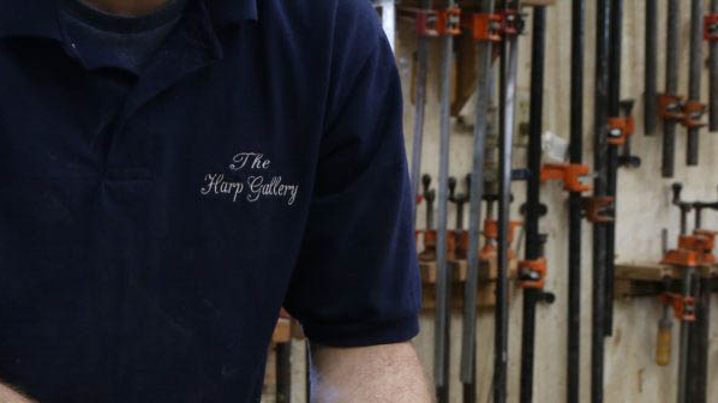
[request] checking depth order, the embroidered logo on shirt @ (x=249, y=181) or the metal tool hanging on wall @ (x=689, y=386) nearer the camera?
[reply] embroidered logo on shirt
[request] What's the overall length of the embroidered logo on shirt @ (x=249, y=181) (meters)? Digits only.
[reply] 0.076
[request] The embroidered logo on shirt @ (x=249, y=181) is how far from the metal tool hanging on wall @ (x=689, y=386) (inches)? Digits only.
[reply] 76.8
